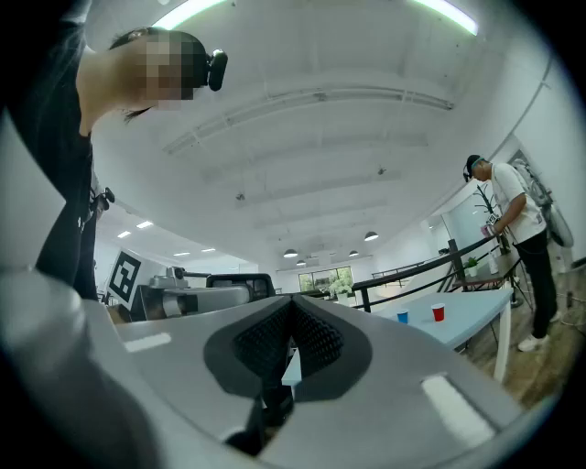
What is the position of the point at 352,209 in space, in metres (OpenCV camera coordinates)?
(2.146, -0.689, 4.937)

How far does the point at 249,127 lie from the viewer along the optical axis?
203.7 centimetres

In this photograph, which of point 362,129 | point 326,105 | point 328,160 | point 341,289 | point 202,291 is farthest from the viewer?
point 328,160

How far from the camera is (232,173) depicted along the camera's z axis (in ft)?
9.647

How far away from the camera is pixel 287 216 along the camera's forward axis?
17.046ft

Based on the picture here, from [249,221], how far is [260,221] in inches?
16.34

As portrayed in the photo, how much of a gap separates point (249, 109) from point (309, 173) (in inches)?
83.69

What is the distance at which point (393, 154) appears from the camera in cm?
285.7

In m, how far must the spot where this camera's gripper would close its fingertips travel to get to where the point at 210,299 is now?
0.098

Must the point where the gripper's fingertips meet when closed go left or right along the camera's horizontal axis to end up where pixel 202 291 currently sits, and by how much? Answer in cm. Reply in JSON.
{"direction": "left", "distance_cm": 9.8}

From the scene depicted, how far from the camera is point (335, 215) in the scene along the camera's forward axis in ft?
17.159

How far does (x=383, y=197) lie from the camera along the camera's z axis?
4.604m

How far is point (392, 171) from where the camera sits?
3441mm

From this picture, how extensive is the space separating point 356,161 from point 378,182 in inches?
52.95

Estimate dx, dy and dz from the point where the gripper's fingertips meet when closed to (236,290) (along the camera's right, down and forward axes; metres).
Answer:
(-0.062, 0.022, 0.043)

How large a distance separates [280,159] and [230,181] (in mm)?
1380

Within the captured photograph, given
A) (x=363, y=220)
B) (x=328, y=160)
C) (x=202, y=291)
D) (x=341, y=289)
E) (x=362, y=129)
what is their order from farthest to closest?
(x=363, y=220), (x=328, y=160), (x=362, y=129), (x=341, y=289), (x=202, y=291)

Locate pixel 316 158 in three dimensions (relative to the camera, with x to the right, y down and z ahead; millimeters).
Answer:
(495, -1573, 2956)

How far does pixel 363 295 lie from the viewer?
121.4 centimetres

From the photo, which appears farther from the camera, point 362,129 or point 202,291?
point 362,129

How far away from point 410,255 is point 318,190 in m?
4.016

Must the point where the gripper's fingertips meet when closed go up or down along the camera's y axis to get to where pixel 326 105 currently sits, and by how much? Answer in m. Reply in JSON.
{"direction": "up", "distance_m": 2.079}

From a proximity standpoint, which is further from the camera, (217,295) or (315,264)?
(315,264)

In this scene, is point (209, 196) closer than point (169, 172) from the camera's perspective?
No

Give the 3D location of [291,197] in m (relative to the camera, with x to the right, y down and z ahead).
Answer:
(-0.094, -0.932, 4.184)

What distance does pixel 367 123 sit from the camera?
2.135 m

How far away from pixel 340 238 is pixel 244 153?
5921mm
